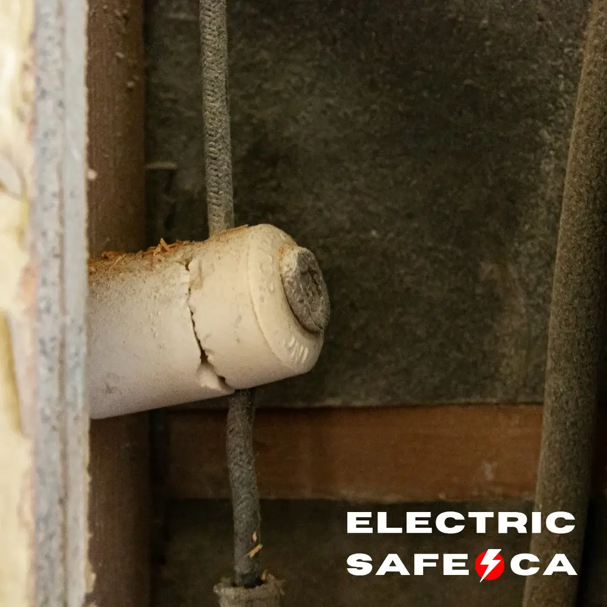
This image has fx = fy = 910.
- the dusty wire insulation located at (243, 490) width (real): 5 mm.
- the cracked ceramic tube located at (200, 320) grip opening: 30 mm.
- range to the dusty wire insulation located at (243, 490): 190 mm.
